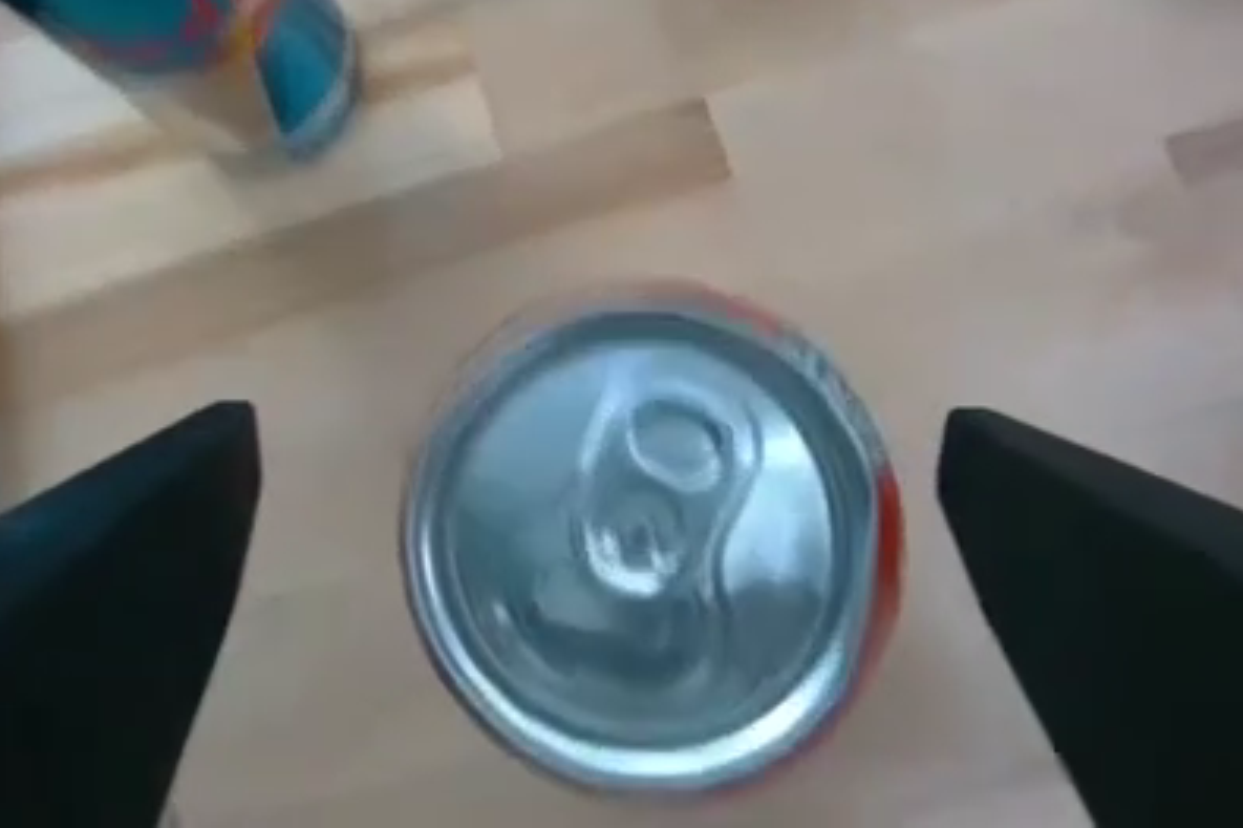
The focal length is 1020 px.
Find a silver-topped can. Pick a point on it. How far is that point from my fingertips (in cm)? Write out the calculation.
Where the fingertips would meet: pixel (603, 449), depth ~ 11.0 cm
Silver-topped can: pixel (659, 530), depth ~ 12.2 cm
Ahead = object depth - fingertip depth = 12.2 - 11.0 = 1.2 cm
Right of the fingertips ~ 0.8 cm
Down from the fingertips ~ 1.2 cm
Distance = sqrt(ahead**2 + right**2 + down**2) = sqrt(1.2**2 + 0.8**2 + 1.2**2) = 1.9 cm
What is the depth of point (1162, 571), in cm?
7.5
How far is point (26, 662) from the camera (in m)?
0.064
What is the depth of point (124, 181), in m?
0.272
